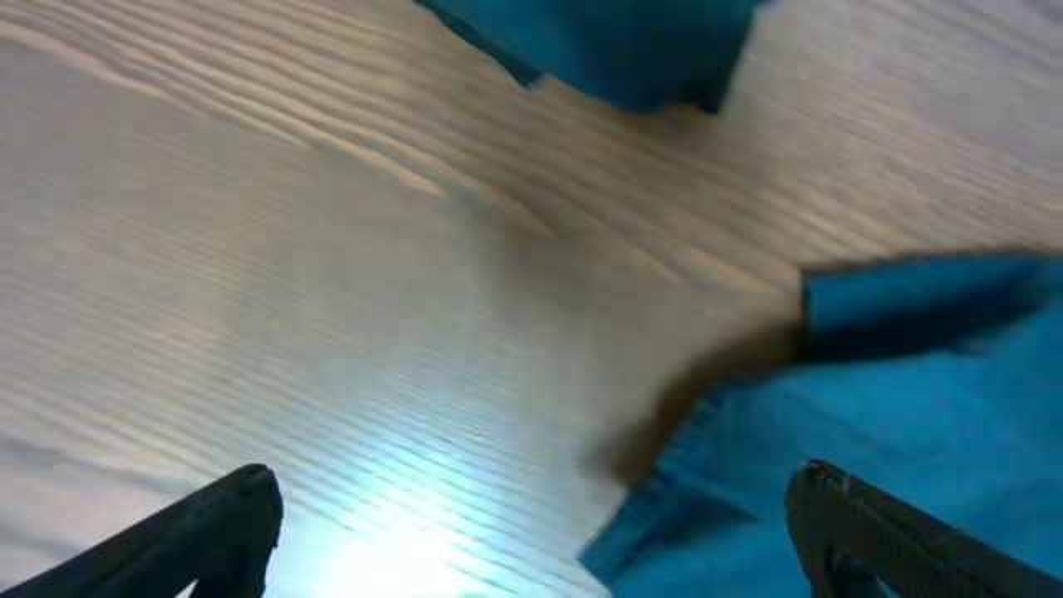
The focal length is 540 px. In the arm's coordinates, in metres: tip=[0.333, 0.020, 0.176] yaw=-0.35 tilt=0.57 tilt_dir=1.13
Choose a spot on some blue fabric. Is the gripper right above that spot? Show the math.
Blue fabric: pixel (643, 52)
Where the gripper would land: (510, 406)
Offset right in the image ≈ 0.050 m
Offset up in the image ≈ 0.150 m
Image right, in the arm's axes = (cos(yaw), sin(yaw)) = (cos(-0.35), sin(-0.35)) = (0.939, -0.343)
Image up, in the arm's axes = (-sin(yaw), cos(yaw)) = (0.343, 0.939)
Move = offset right × image right + offset up × image up = 0.050 × (0.939, -0.343) + 0.150 × (0.343, 0.939) = (0.098, 0.124) m
Goal = tip + move = (0.333, 0.020) + (0.098, 0.124) = (0.431, 0.144) m
Length of the move = √(0.098² + 0.124²) = 0.158 m
Lined up (within 0.02 m)? 0.158 ≥ 0.02, so no
